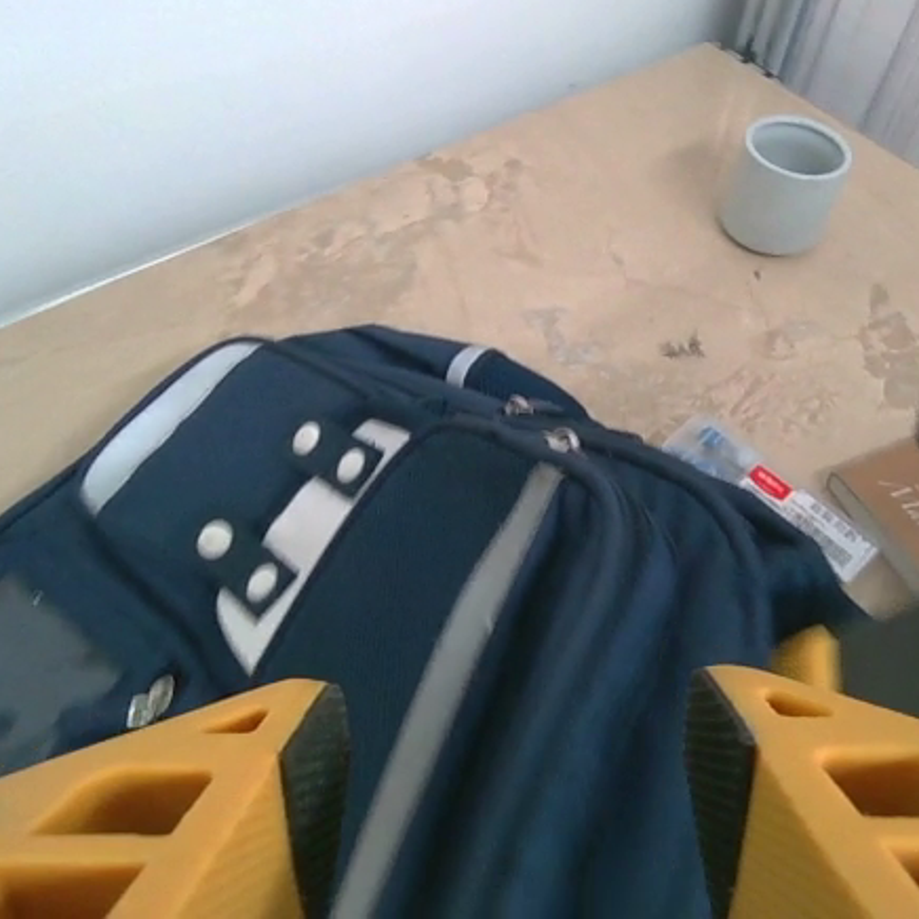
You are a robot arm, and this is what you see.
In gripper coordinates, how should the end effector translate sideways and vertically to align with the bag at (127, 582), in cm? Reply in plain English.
To line the gripper up with the bag at (127, 582) in its own frame, it should move 17 cm to the left and 16 cm down.
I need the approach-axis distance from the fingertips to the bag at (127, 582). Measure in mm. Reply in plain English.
Ignoring sideways offset, the bag at (127, 582) is ahead of the fingertips along the gripper's pointing direction by 222 mm.
